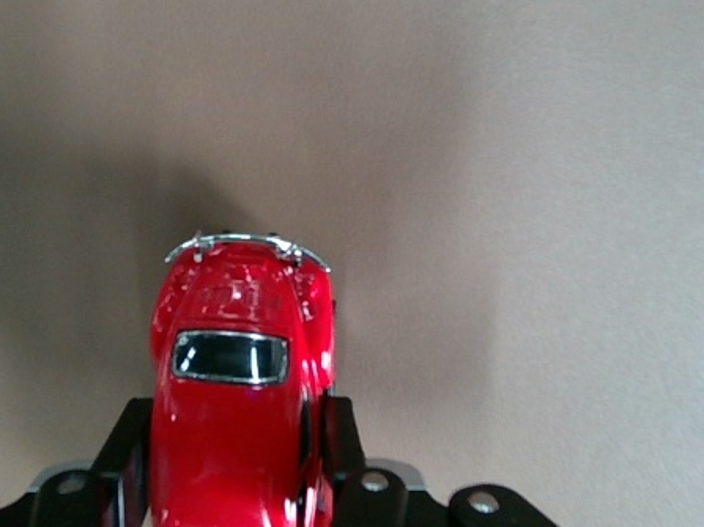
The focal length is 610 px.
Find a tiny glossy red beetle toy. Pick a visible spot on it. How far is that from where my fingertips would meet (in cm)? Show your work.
Where the fingertips would meet: at (237, 430), depth ≈ 16.4 cm
Tiny glossy red beetle toy: at (241, 496), depth ≈ 12.9 cm
Forward = object depth - fingertip depth = 12.9 - 16.4 = -3.5 cm
Right of the fingertips ≈ 0.3 cm
Down from the fingertips ≈ 0.1 cm
Straight-line distance = √(forward² + right² + down²) = √((-3.5)² + 0.3² + 0.1²) = 3.5 cm
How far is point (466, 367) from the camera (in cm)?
16.6
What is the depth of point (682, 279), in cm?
15.2
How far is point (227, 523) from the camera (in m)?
0.129
